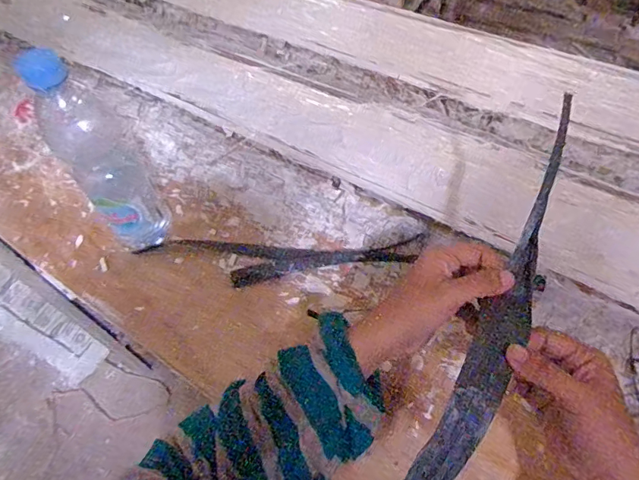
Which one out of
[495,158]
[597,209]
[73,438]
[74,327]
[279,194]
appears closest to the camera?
[597,209]

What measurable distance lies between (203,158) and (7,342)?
1.267 metres

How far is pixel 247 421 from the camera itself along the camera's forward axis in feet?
1.196

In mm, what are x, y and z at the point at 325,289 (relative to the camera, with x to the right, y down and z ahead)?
(7, 55, 492)

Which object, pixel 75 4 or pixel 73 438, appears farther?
pixel 73 438

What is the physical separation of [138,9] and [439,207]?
2.277 ft

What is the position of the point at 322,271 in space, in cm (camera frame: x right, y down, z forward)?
(0.3, 3.6, 50.4)

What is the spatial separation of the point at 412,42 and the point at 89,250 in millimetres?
524

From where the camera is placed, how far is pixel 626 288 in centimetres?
42.0

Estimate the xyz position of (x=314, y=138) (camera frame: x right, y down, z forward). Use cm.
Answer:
(-0.6, -12.7, 55.6)

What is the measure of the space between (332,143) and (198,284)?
23.4cm

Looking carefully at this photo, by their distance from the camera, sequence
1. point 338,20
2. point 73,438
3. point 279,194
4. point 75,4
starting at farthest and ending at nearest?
1. point 73,438
2. point 75,4
3. point 338,20
4. point 279,194

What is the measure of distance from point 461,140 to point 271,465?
403 mm

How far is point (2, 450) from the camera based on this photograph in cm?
126.1

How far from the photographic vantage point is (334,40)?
0.675 metres

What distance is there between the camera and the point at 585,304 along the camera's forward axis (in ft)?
1.481

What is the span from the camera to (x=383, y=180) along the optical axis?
0.516 metres

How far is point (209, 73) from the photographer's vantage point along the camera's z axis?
2.068ft

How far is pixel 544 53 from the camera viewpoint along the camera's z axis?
61.2 cm

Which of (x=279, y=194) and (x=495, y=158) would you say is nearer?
(x=495, y=158)

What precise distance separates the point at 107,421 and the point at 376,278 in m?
1.095

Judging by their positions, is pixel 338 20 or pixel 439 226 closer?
pixel 439 226

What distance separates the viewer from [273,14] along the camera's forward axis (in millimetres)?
692
